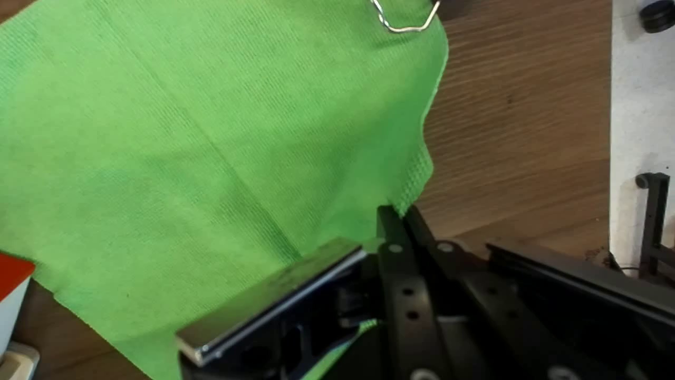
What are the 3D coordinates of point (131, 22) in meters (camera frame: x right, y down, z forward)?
(-0.113, -0.092, 0.211)

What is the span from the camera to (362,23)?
0.737ft

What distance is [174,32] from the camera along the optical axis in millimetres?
214

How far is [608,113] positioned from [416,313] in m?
0.26

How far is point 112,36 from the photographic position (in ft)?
0.70

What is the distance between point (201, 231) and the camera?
0.26 metres

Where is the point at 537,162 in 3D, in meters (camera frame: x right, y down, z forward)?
(0.140, -0.020, 0.272)

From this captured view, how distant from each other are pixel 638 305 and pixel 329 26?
19.4cm

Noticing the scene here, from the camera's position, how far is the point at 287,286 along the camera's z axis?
105 millimetres

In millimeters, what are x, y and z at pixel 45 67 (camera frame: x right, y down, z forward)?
(-163, -69, 215)

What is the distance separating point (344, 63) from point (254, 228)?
122 millimetres

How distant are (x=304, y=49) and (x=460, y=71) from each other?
0.10 m

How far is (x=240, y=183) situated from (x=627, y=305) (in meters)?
0.21

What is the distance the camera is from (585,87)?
256mm

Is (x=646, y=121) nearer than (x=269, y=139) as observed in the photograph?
No

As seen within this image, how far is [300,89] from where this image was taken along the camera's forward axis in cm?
23.4

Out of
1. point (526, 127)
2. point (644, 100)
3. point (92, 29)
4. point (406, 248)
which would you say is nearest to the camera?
point (406, 248)

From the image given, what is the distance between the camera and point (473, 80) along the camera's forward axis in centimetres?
24.7

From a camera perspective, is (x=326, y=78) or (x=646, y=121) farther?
(x=646, y=121)

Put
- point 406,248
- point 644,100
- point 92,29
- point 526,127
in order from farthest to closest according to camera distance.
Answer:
point 644,100 > point 526,127 > point 92,29 > point 406,248

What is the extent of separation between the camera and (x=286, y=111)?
0.24 metres

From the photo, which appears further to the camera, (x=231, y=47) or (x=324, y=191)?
(x=324, y=191)

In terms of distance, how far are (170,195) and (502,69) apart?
0.741ft
